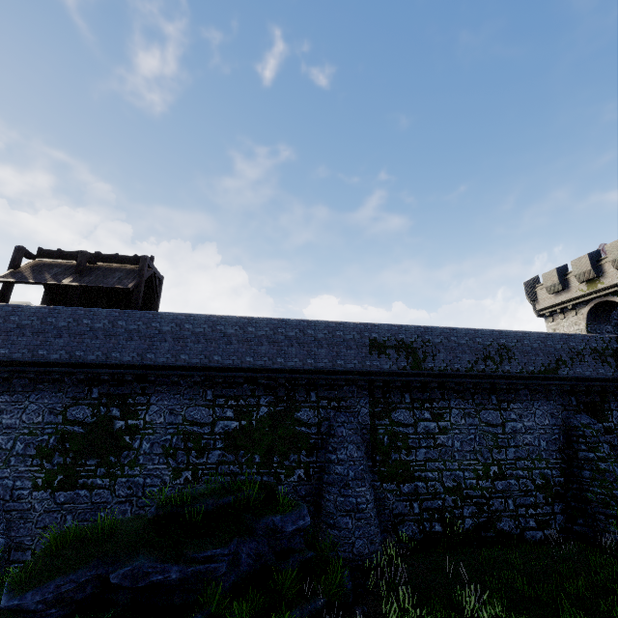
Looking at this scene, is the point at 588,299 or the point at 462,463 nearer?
the point at 462,463

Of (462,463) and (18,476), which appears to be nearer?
(18,476)

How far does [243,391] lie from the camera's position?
1499cm

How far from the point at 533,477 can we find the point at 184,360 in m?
18.5

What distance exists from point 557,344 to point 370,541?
15.0 meters

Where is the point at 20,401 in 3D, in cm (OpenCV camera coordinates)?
(-1257, 402, 1348)

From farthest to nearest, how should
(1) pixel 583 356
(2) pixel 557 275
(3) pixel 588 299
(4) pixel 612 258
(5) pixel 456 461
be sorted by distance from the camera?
1. (2) pixel 557 275
2. (3) pixel 588 299
3. (4) pixel 612 258
4. (1) pixel 583 356
5. (5) pixel 456 461

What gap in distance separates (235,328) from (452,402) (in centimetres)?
1202

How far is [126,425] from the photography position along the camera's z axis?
13828mm

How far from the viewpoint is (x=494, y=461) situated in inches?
625

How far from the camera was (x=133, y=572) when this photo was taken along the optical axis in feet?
25.4

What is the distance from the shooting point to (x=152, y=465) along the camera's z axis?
13523 mm

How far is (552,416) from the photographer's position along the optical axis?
1706 centimetres

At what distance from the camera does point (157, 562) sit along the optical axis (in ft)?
26.1

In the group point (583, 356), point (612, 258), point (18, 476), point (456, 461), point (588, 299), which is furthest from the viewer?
point (588, 299)

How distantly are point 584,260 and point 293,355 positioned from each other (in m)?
23.0

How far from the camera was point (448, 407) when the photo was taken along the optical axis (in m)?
16.3

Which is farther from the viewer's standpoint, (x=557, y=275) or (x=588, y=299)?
(x=557, y=275)

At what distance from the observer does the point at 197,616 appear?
7.48m

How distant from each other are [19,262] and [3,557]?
12.8 meters

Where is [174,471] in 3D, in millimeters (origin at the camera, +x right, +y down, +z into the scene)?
(-5923, 7154, 13586)

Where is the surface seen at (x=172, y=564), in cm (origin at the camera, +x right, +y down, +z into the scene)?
(-354, 662, 801)

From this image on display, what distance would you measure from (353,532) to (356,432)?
3.89m
